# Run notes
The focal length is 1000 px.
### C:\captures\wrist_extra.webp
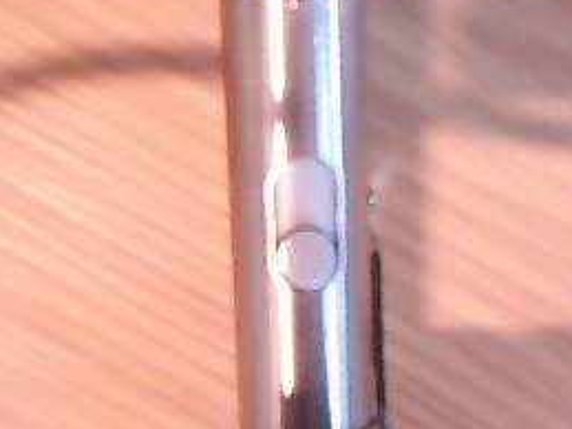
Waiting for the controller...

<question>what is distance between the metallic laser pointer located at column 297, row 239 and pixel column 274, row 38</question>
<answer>0.02 m</answer>
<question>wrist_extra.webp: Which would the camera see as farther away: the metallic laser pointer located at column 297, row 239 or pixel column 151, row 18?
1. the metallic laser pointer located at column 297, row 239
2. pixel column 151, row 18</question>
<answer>2.</answer>
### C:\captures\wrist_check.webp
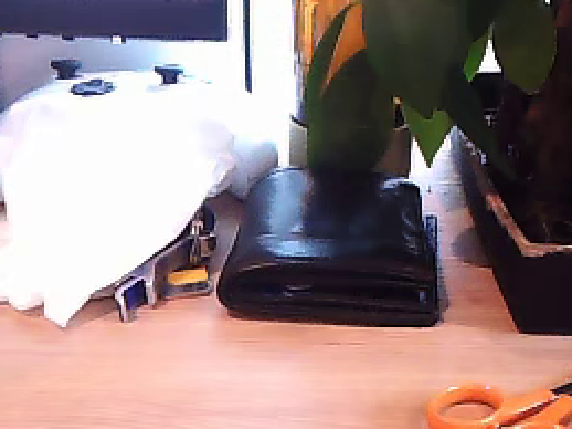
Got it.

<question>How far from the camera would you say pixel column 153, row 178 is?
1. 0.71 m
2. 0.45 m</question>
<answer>2.</answer>
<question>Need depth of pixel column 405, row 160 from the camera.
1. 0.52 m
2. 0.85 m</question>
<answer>1.</answer>
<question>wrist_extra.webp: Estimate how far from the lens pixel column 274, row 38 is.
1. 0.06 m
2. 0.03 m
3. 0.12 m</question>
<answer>3.</answer>
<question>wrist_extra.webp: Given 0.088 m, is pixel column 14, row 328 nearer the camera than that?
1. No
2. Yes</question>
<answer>1.</answer>
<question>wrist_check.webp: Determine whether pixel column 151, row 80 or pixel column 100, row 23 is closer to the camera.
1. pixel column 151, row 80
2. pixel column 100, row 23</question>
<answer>2.</answer>
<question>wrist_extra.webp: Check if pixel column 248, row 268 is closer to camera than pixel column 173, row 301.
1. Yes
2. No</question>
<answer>1.</answer>
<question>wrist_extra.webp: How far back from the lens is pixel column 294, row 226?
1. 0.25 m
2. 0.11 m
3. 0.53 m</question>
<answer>2.</answer>
